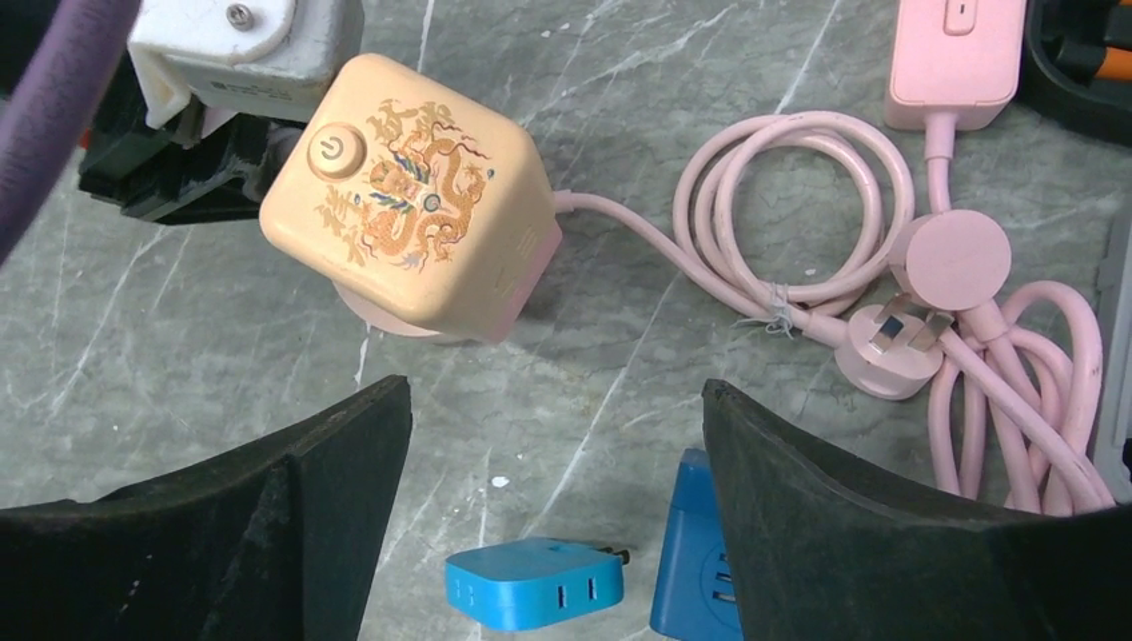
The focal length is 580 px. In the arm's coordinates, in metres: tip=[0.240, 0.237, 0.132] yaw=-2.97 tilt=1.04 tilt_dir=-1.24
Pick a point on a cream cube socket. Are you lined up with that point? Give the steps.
Cream cube socket: at (407, 200)
Where the gripper would land if lowered vertically: (633, 397)
Error right in the picture ≈ -0.032 m
Error up in the picture ≈ 0.047 m
Picture right, in the arm's axes = (cos(yaw), sin(yaw)) = (cos(-2.97), sin(-2.97)) = (-0.985, -0.171)
Picture up, in the arm's axes = (-sin(yaw), cos(yaw)) = (0.171, -0.985)
Move = error right * picture right + error up * picture up = -0.032 * (-0.985, -0.171) + 0.047 * (0.171, -0.985) = (0.040, -0.041) m
Goal = tip + move = (0.240, 0.237) + (0.040, -0.041) = (0.280, 0.196) m
Distance to move = sqrt(0.040^2 + (-0.041)^2) = 0.057 m
Lined up (within 0.02 m)? 0.057 >= 0.02, so no
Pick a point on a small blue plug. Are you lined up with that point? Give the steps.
Small blue plug: at (534, 582)
Where the gripper would land if lowered vertically: (633, 397)
Error right in the picture ≈ -0.022 m
Error up in the picture ≈ -0.063 m
Picture right, in the arm's axes = (cos(yaw), sin(yaw)) = (cos(-2.97), sin(-2.97)) = (-0.985, -0.171)
Picture up, in the arm's axes = (-sin(yaw), cos(yaw)) = (0.171, -0.985)
Move = error right * picture right + error up * picture up = -0.022 * (-0.985, -0.171) + (-0.063) * (0.171, -0.985) = (0.011, 0.066) m
Goal = tip + move = (0.240, 0.237) + (0.011, 0.066) = (0.251, 0.303) m
Distance to move = sqrt(0.011^2 + 0.066^2) = 0.067 m
Lined up (within 0.02 m)? 0.067 >= 0.02, so no
